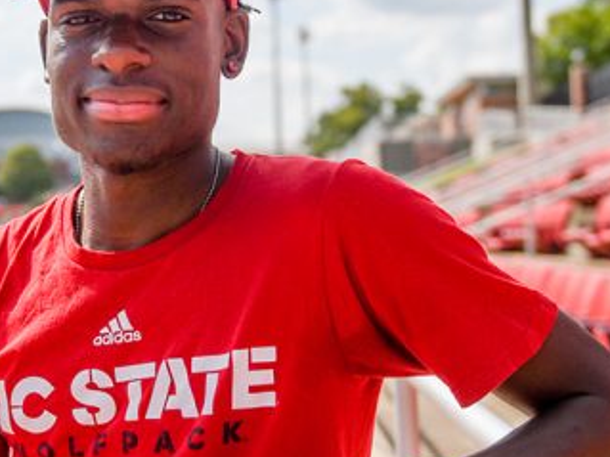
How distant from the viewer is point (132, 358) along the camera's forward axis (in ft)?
5.00

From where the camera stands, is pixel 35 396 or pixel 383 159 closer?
pixel 35 396

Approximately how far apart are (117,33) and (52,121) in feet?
0.63

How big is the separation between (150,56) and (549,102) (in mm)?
45919

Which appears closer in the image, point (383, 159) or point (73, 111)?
point (73, 111)

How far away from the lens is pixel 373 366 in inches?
61.7

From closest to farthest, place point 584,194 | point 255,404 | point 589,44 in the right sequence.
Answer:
point 255,404 < point 584,194 < point 589,44

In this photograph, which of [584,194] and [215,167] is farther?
[584,194]

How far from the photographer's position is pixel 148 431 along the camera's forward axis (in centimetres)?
151

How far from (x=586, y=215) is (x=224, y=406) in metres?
13.3

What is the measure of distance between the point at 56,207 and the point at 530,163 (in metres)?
14.9

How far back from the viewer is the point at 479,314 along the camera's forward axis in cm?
145

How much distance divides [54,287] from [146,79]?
0.30 metres

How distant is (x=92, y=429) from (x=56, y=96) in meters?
0.44

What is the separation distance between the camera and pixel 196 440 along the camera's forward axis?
4.89ft

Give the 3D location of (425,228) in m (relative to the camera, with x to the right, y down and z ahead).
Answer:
(0.14, 0.00, 1.48)

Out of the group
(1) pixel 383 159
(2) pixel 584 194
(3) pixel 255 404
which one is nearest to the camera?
(3) pixel 255 404

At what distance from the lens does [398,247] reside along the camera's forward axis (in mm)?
1481

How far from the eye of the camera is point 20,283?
65.0 inches

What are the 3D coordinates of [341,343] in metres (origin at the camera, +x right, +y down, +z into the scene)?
(0.04, 0.14, 1.55)

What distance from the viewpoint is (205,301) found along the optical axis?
1.53 meters

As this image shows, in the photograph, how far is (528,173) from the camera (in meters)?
13.9

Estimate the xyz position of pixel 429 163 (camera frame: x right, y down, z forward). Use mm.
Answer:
(3691, -1962, 37510)
